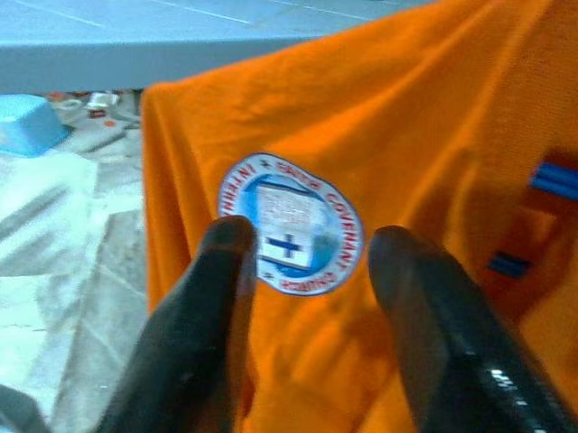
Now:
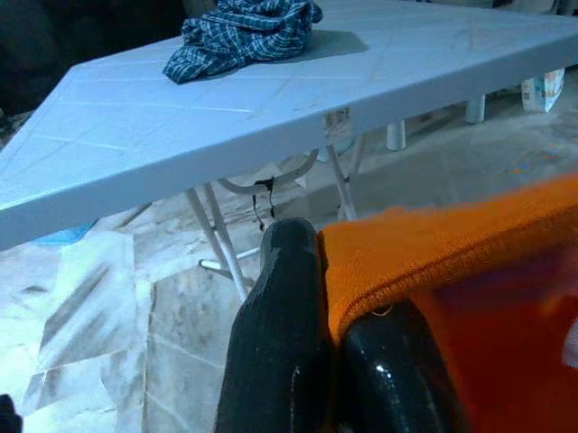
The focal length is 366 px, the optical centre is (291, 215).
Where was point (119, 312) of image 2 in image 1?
[68, 236]
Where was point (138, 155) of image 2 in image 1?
[114, 34]
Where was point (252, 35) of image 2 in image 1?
out of view
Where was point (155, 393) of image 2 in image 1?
[91, 322]
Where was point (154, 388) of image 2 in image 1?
[91, 316]
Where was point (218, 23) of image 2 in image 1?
out of view
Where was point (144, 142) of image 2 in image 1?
[124, 26]
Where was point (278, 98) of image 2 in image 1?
[280, 18]
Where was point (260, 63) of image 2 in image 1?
out of view
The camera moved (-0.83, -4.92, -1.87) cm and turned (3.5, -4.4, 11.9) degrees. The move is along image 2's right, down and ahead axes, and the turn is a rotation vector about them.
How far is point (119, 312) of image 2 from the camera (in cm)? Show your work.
Match in image 1: (68, 236)
Lens distortion: small
Corrected for the turn = (68, 236) rotated by (-3.5, 4.4, -11.9) degrees = (114, 298)
Disparity in y = 298 - 312 = -14 px
Pixels from centre = 298 - 215 = 83 px
Depth = (focal length * move down - pixels from centre * move ahead) / disparity = (366 * (-4.92) - 83 * (-1.87)) / (-14) = (-1800.72 - (-155.21)) / (-14) = -1645.51 / (-14) = 117.5 cm
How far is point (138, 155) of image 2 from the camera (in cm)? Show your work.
Match in image 1: (114, 34)
Lens distortion: small
Corrected for the turn = (114, 34) rotated by (-3.5, 4.4, -11.9) degrees = (122, 101)
Disparity in y = 101 - 155 = -54 px
Pixels from centre = 101 - 215 = -114 px
Depth = (focal length * move down - pixels from centre * move ahead) / disparity = (366 * (-4.92) - (-114) * (-1.87)) / (-54) = (-1800.72 - 213.18) / (-54) = -2013.9 / (-54) = 37.3 cm
